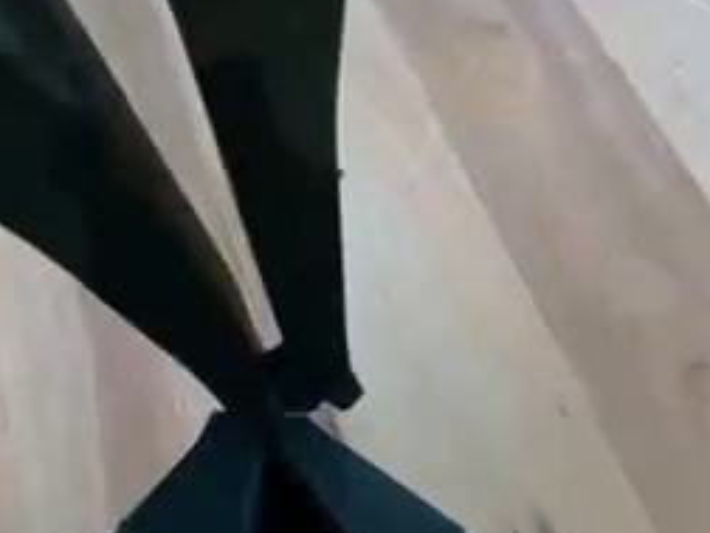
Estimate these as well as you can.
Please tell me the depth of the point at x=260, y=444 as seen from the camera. 0.093 metres
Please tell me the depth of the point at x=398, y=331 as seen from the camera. 0.223 metres
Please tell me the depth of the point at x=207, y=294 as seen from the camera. 0.104 metres
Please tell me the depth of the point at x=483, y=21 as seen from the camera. 0.258 metres
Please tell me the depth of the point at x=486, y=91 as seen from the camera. 0.248 metres
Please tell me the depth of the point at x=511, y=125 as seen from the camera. 0.242 metres
